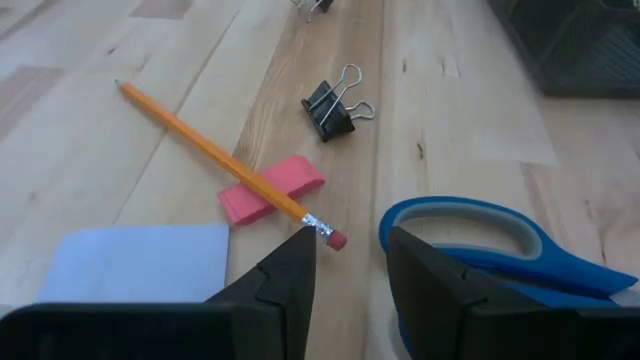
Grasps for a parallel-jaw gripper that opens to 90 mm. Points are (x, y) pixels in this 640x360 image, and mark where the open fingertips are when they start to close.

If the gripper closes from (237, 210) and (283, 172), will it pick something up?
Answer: Yes

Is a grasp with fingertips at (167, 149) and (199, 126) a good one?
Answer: No

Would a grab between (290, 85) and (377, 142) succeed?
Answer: Yes

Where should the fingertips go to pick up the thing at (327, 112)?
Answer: [[312, 84], [346, 149]]

